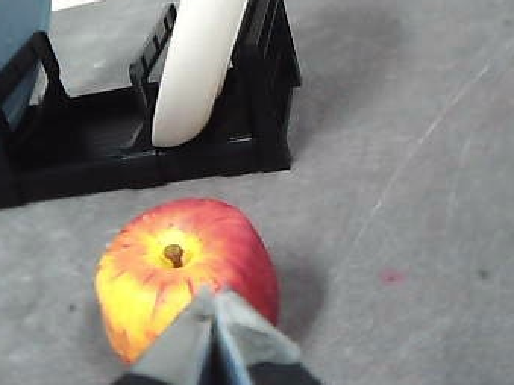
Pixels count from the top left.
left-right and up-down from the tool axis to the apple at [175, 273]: 1.4 cm to the left, 5.0 cm down.
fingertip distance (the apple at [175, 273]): 11.6 cm.
